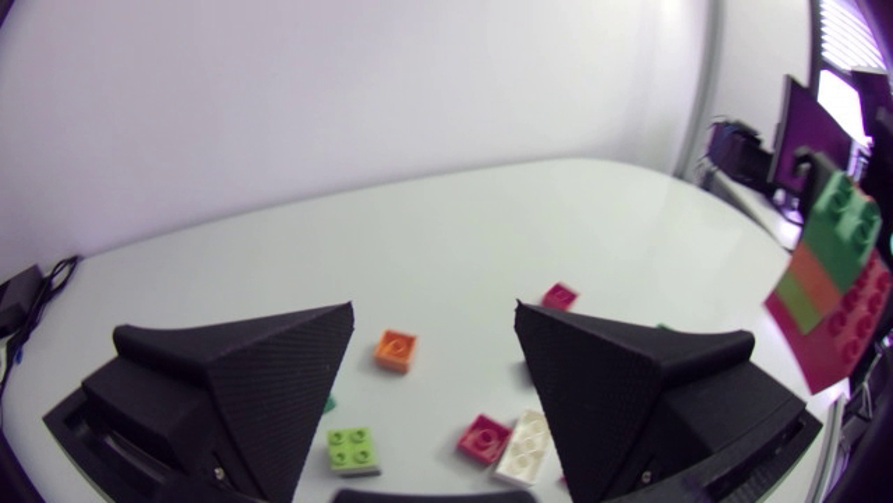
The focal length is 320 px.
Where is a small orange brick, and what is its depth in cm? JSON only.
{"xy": [395, 350], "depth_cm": 27.8}
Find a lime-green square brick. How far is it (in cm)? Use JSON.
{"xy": [352, 460], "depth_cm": 16.6}
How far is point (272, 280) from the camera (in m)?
0.357
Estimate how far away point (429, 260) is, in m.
0.405
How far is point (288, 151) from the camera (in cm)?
47.9
